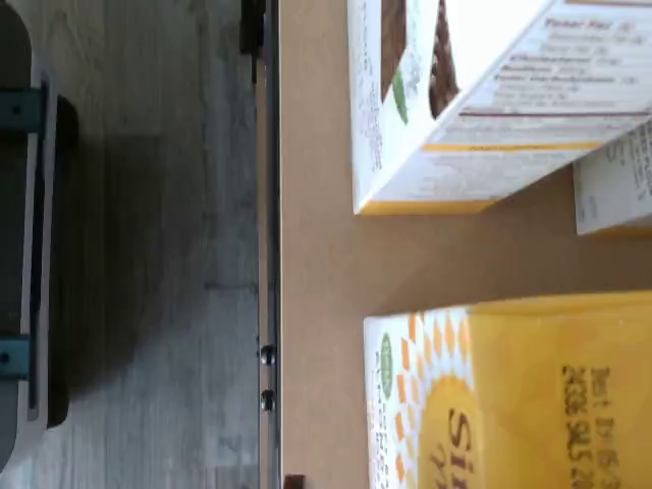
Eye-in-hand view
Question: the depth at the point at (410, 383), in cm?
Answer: 16.0 centimeters

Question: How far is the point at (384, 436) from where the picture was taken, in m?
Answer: 0.200 meters

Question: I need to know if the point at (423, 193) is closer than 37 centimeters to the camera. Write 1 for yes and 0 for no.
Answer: 1

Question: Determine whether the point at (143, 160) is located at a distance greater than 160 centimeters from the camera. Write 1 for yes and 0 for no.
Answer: 0

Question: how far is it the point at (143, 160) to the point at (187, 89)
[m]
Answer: 0.134 meters

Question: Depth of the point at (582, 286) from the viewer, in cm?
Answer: 25.1 centimeters

